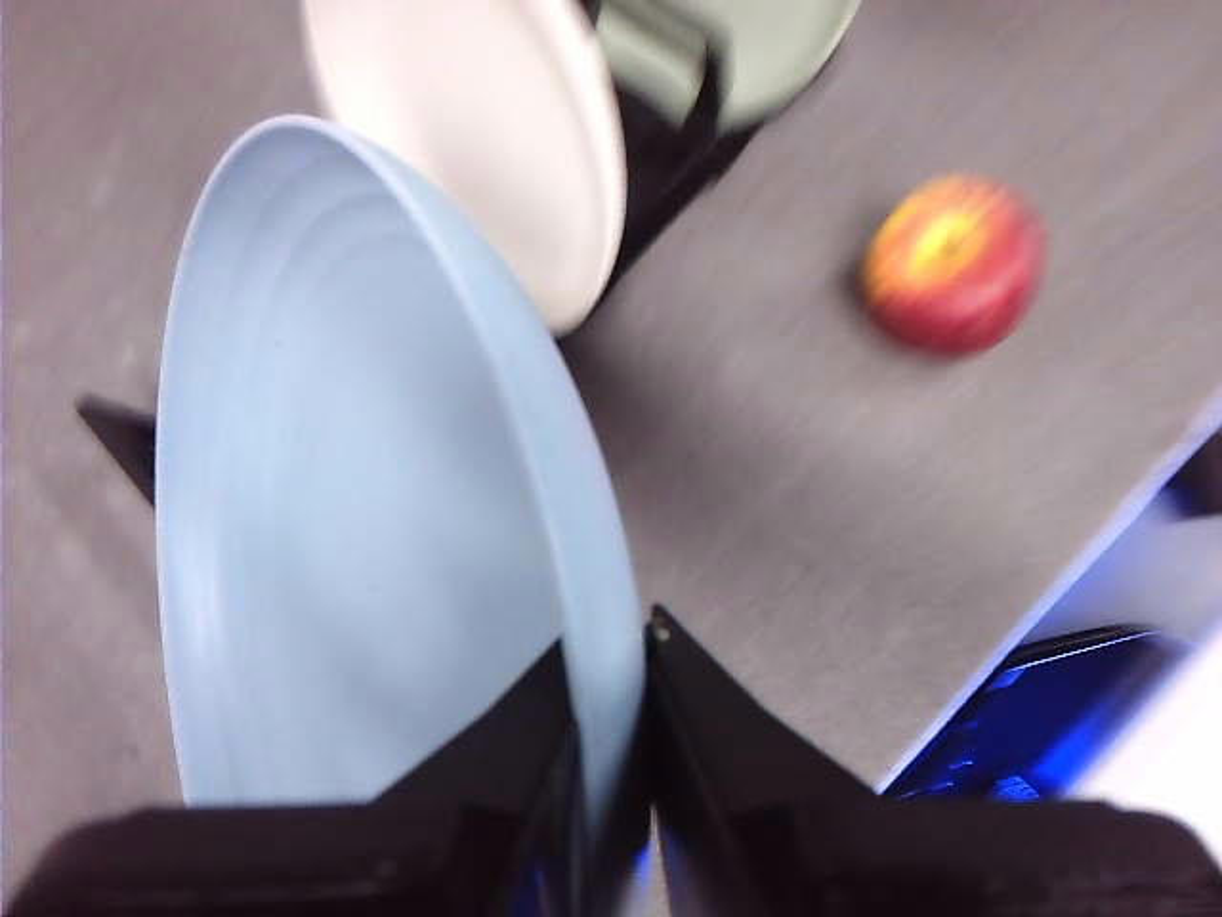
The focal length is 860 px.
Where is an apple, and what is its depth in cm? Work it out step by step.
Pixel: (957, 253)
Opposite edges: (880, 227), (1027, 300)
Apparent size = √((1027 − 880)² + (300 − 227)²) = 164 px
True size ≈ 7.1 cm
Distance from the camera = focal length × true size / apparent size = 860 × 7.1 / 164 = 37.2 cm
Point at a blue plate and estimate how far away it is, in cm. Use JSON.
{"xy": [388, 516], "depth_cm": 20.3}
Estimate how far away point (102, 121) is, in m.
0.59
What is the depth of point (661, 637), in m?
0.12
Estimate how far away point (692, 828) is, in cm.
9.7
